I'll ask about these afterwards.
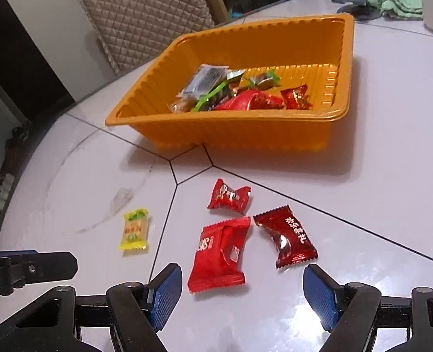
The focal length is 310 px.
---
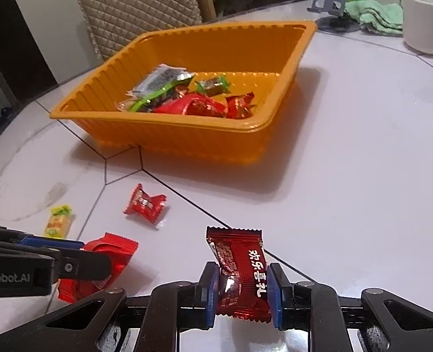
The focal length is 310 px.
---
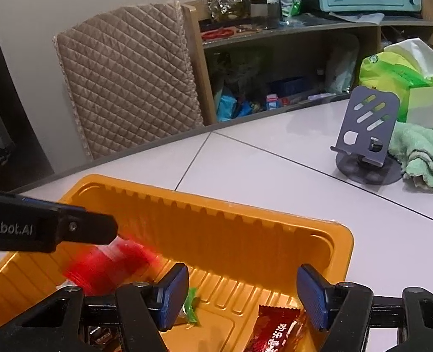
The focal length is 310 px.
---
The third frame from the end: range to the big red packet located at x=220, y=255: 236 mm
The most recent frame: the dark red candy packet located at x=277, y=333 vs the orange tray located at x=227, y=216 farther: the orange tray
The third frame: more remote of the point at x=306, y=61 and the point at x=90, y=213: the point at x=306, y=61
